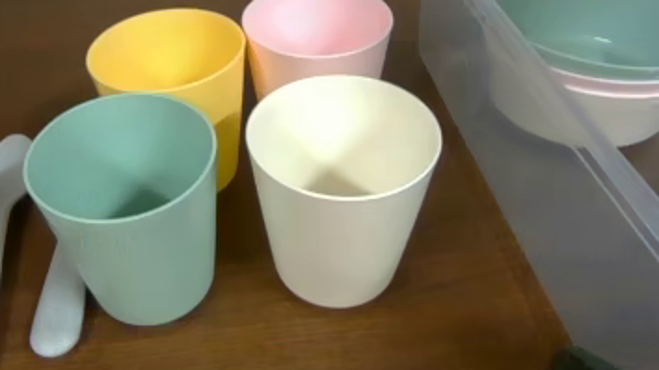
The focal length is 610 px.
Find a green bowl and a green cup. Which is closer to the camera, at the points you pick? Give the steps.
Green bowl: pixel (618, 25), depth ≈ 37.5 cm
Green cup: pixel (121, 157), depth ≈ 28.0 cm
Comparison: 28.0 < 37.5
Closer to the camera: green cup
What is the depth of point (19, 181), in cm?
33.9
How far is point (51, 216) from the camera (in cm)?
21.9
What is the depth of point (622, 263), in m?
0.207
